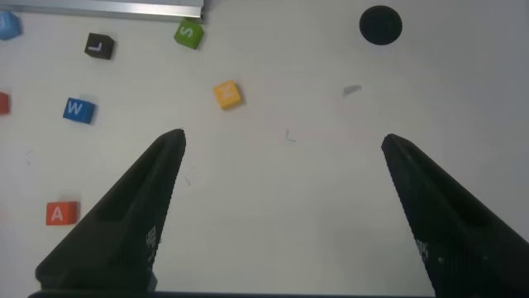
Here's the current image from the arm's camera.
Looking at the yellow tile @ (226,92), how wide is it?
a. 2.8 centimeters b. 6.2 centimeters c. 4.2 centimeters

a.

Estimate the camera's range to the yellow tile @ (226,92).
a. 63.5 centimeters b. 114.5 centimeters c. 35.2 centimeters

c.

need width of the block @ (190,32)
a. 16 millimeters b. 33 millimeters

b.

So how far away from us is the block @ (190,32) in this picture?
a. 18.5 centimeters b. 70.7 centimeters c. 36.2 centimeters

c.

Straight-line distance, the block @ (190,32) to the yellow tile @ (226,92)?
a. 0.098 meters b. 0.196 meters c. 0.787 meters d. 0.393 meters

a.

